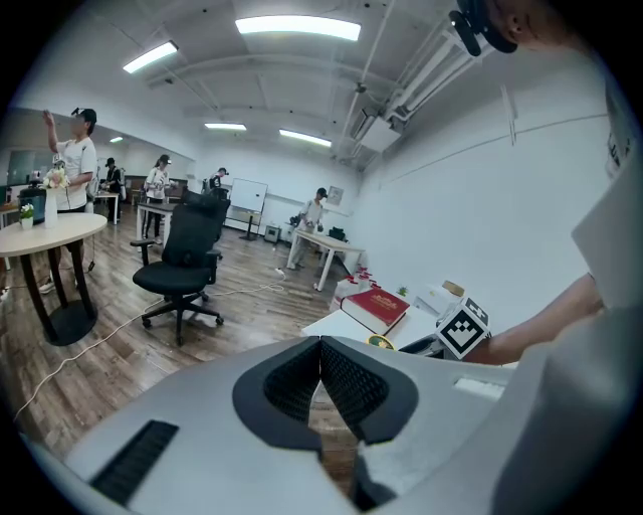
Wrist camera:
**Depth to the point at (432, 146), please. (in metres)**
Approximately 1.425 metres.

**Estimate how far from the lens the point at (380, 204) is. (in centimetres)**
The point at (380, 204) sits about 275.7 centimetres away.

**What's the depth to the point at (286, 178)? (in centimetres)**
Roughly 440.9 centimetres.

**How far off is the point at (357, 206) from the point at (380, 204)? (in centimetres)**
Looks like 161.1 centimetres.

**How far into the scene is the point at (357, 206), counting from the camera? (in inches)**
About 168.9 inches from the camera.

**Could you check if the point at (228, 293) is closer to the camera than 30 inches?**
No

